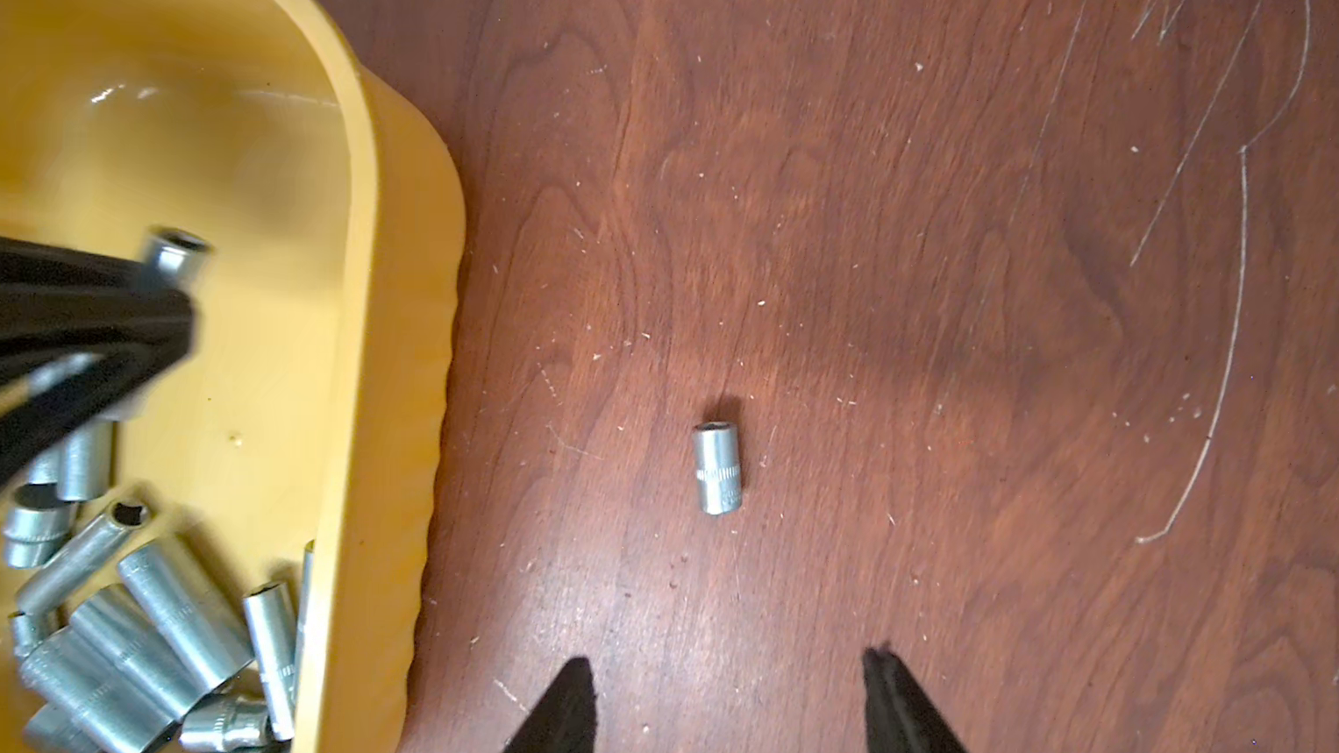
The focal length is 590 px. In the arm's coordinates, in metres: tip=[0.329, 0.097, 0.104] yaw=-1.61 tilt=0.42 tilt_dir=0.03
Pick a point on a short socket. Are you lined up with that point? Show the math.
Short socket: at (716, 470)
Going straight down, the gripper lands at: (753, 515)
Offset right in the picture ≈ -0.012 m
Offset up in the picture ≈ 0.016 m
Picture right, in the arm's axes = (cos(yaw), sin(yaw)) = (cos(-1.61), sin(-1.61)) = (-0.039, -0.999)
Picture up, in the arm's axes = (-sin(yaw), cos(yaw)) = (0.999, -0.039)
Move = offset right · picture right + offset up · picture up = -0.012 · (-0.039, -0.999) + 0.016 · (0.999, -0.039) = (0.016, 0.011) m
Goal = tip + move = (0.329, 0.097) + (0.016, 0.011) = (0.345, 0.108) m
Length of the move = √(0.016² + 0.011²) = 0.019 m
Lined up (within 0.02 m)? 0.019 < 0.02, so yes
